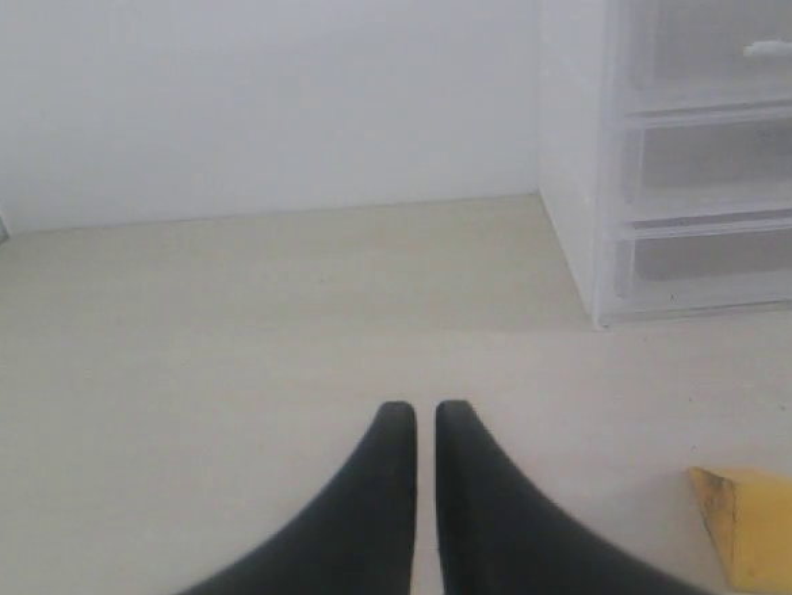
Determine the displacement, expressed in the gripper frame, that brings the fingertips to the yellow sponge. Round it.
14 centimeters right; 11 centimeters down; 13 centimeters forward

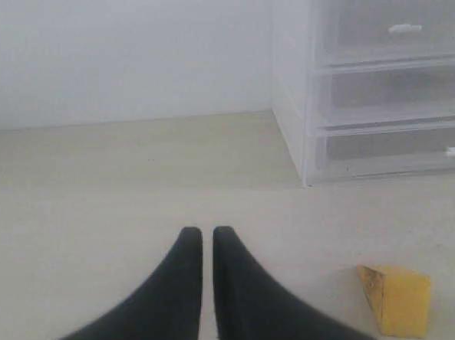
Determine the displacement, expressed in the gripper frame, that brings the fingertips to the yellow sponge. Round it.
14 centimeters right; 11 centimeters down; 13 centimeters forward

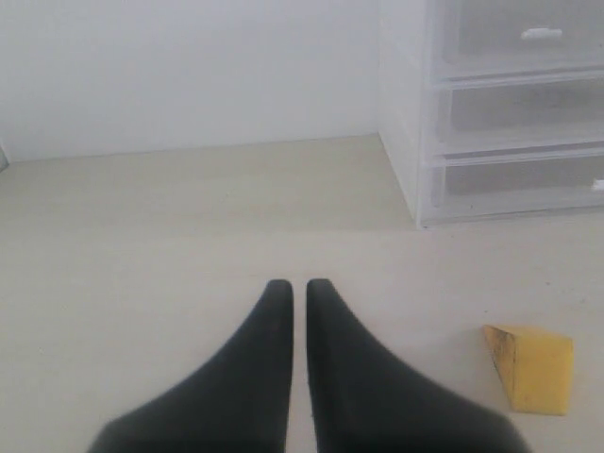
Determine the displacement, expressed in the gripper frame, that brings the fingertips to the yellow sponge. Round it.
14 centimeters right; 11 centimeters down; 13 centimeters forward

